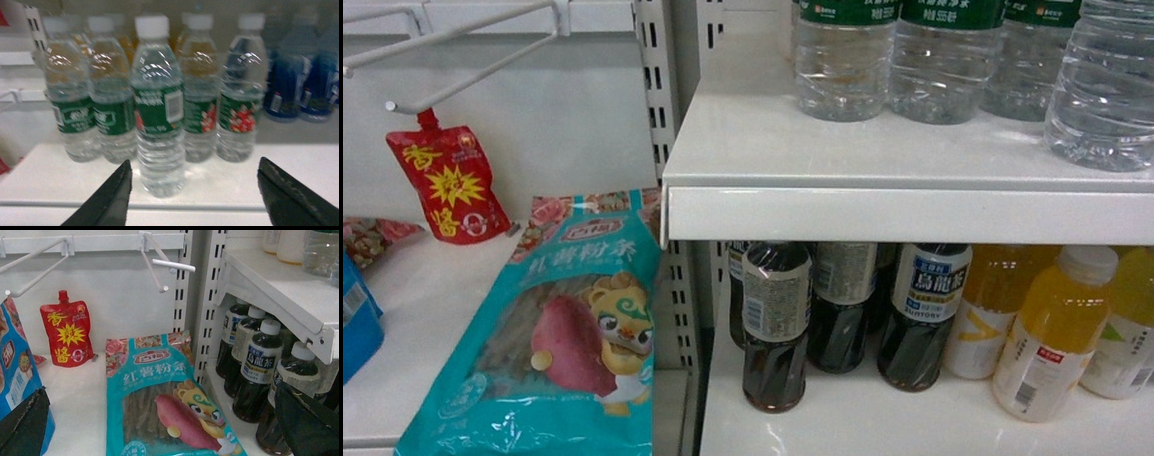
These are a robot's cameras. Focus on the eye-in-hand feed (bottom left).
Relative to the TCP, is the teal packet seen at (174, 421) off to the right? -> Yes
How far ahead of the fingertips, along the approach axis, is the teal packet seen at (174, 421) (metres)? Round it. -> It's 0.22 metres.
